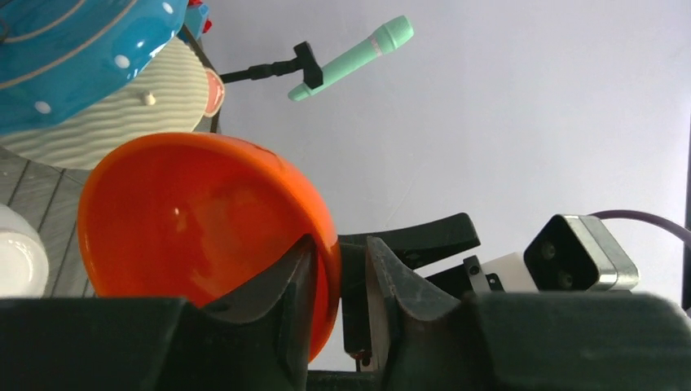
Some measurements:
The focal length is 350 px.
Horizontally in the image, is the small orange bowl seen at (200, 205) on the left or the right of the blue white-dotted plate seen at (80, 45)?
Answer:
right
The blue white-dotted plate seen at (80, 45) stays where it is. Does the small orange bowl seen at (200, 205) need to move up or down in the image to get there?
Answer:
up
